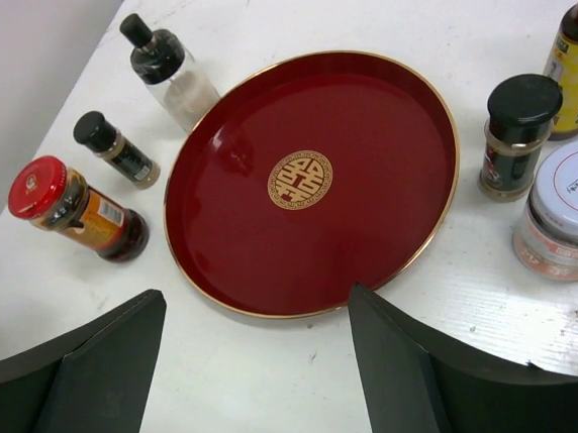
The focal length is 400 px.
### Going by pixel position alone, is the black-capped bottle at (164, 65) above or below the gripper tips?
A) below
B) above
B

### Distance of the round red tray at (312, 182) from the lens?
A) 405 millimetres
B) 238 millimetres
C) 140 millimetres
A

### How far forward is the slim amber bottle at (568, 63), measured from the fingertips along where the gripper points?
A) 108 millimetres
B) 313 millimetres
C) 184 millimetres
C

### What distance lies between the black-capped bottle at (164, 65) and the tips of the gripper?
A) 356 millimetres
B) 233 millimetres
A

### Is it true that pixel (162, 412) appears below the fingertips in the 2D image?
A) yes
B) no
A

